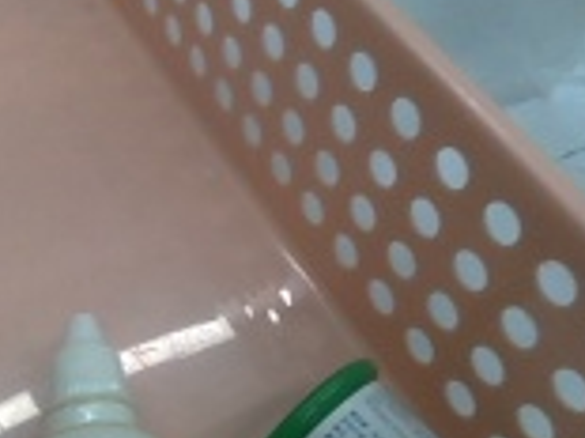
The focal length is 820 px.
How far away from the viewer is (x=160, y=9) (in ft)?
0.809

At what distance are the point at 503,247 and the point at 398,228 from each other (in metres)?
0.030

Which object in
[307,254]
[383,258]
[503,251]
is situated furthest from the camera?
[307,254]

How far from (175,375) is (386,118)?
0.081 metres

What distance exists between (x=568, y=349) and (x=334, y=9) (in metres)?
0.085

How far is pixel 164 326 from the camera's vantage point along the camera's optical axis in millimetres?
208

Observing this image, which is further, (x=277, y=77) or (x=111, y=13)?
(x=111, y=13)

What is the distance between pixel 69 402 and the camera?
0.167 meters

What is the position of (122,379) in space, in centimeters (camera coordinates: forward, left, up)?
(17.8, 3.8, -3.5)

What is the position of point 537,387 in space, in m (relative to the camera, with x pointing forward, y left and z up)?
(0.166, -0.048, -0.033)

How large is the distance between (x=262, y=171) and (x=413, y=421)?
0.287 ft

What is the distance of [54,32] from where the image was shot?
0.867 feet

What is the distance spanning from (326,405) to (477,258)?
0.139ft

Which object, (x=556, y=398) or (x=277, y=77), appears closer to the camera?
(x=556, y=398)

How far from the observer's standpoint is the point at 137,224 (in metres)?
0.226

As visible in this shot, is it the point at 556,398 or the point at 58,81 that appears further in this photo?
the point at 58,81

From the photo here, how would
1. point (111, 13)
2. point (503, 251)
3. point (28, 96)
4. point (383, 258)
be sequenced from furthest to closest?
point (111, 13) > point (28, 96) > point (383, 258) > point (503, 251)

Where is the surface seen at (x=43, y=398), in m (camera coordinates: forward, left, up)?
(0.191, 0.059, -0.043)

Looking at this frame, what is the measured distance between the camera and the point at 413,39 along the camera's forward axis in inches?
6.50

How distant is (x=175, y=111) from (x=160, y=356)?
0.084 m

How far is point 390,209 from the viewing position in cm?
18.6

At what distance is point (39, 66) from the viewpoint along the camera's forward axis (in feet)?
0.835

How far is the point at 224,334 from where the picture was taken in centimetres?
21.0
